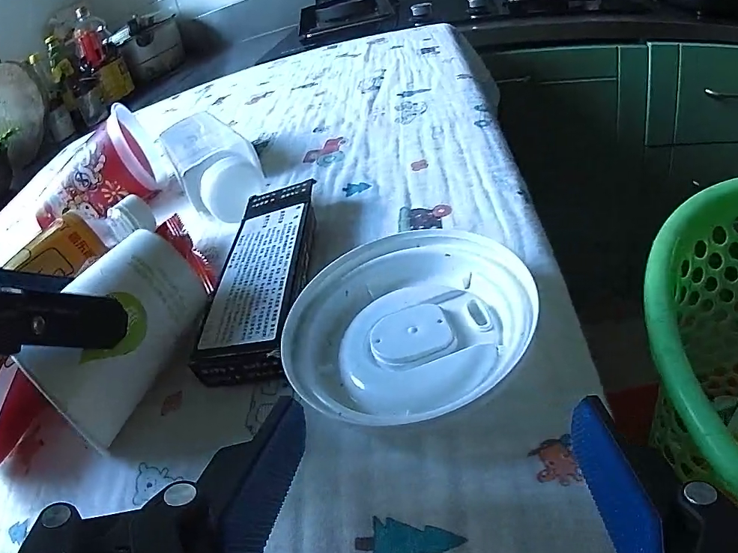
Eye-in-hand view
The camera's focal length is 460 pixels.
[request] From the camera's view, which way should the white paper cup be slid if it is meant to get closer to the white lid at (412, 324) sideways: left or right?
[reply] right
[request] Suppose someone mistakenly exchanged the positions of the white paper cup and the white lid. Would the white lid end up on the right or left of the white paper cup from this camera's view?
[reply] left
